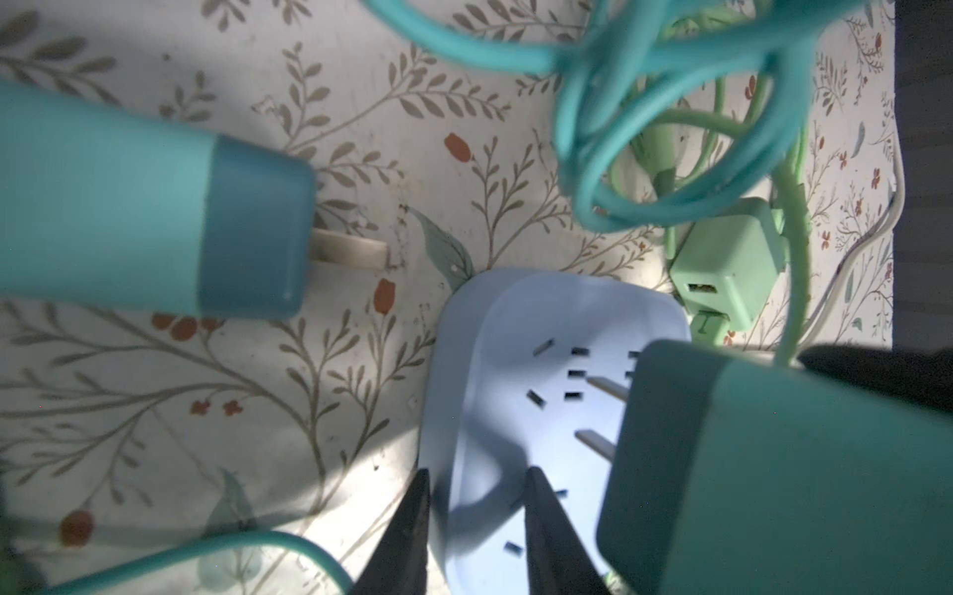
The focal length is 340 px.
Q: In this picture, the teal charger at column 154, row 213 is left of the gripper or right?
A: Left.
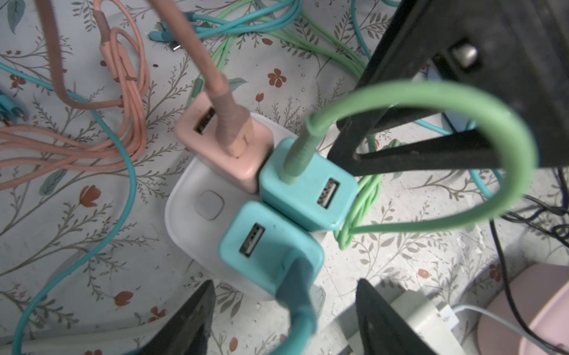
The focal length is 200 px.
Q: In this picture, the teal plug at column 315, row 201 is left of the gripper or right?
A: Right.
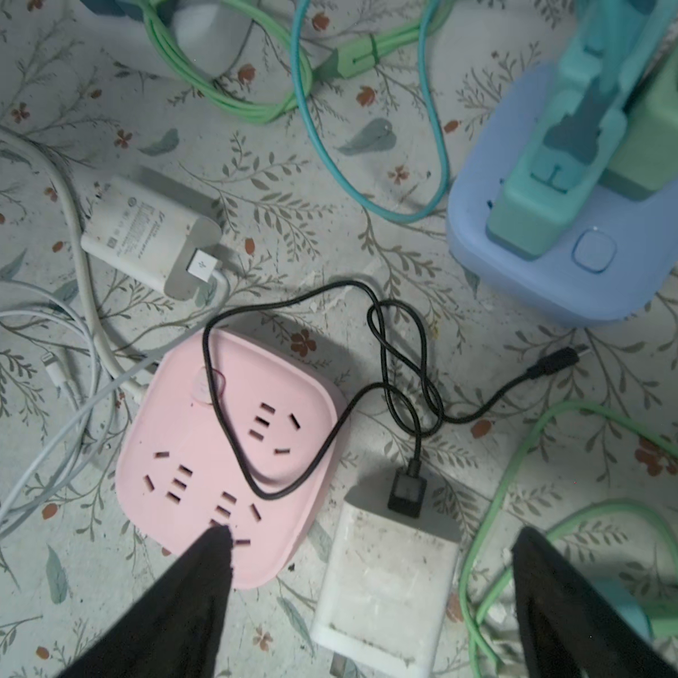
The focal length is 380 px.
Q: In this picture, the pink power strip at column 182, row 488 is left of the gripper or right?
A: Left.
